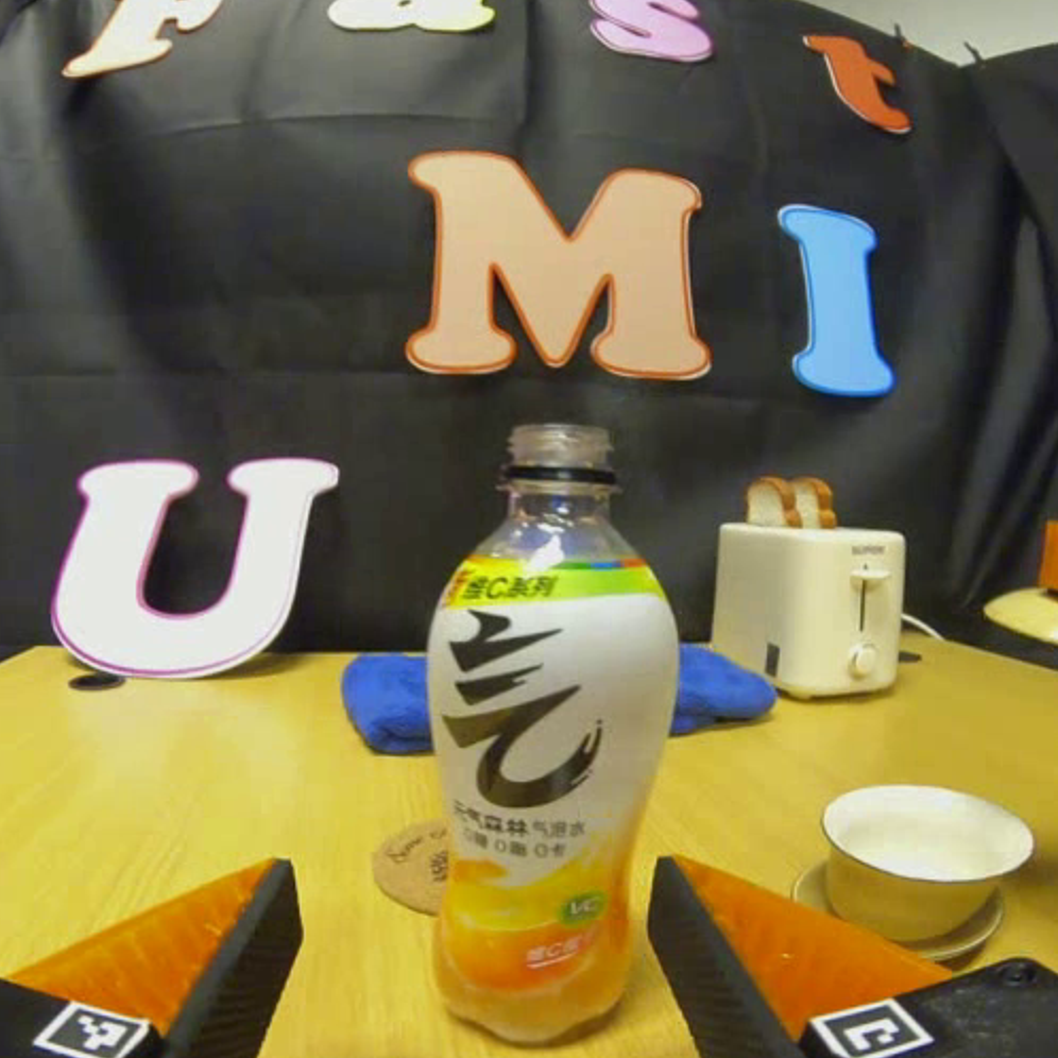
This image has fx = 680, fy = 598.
the bottle camera distance (millimeters) = 140
width across the bottle (millimeters) = 56
